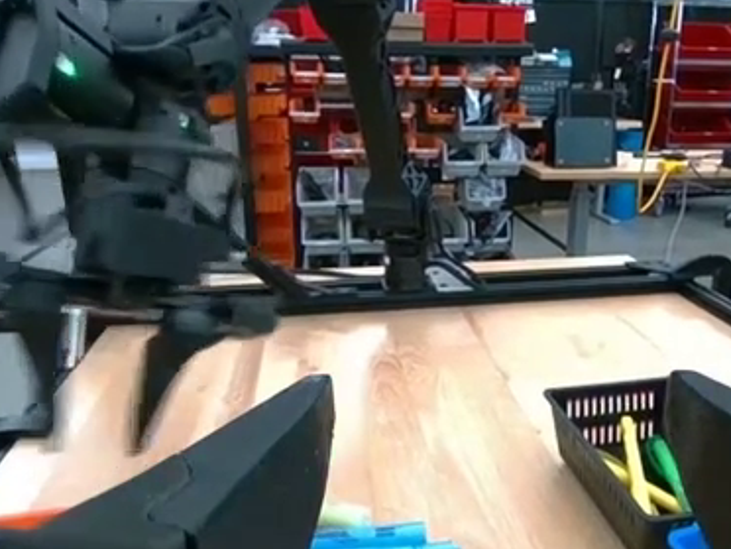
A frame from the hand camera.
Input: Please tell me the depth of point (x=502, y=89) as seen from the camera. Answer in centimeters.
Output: approx. 233.8 centimeters
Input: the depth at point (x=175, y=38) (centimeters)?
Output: approx. 37.6 centimeters
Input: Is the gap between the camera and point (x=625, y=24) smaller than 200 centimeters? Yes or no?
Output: no
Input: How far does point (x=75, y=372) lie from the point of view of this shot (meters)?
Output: approx. 0.652 meters
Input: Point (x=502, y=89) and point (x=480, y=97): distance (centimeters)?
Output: approx. 9.9 centimeters
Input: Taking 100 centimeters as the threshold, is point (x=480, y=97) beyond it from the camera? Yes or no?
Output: yes
